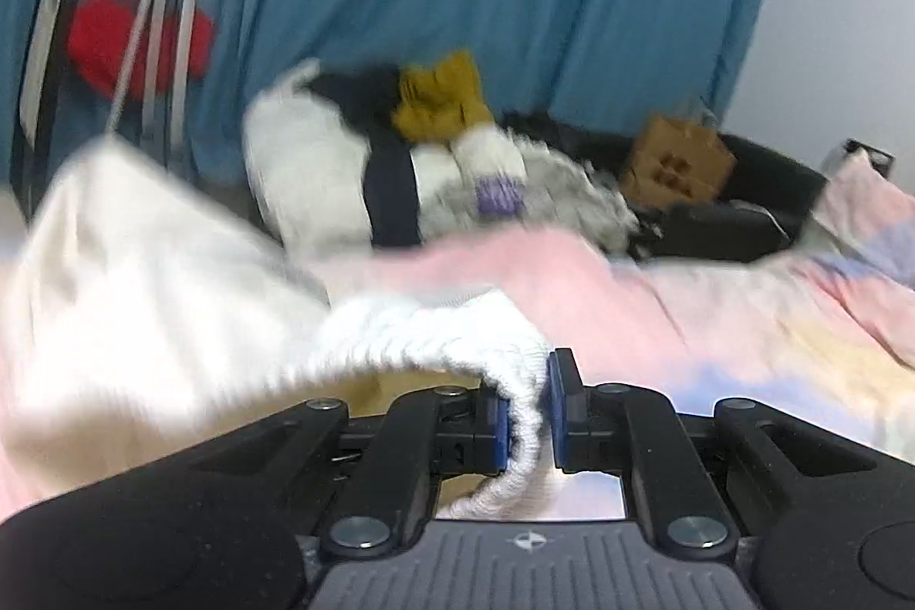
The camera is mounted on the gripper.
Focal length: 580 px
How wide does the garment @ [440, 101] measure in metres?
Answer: 0.22 m
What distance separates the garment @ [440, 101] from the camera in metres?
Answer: 1.30 m
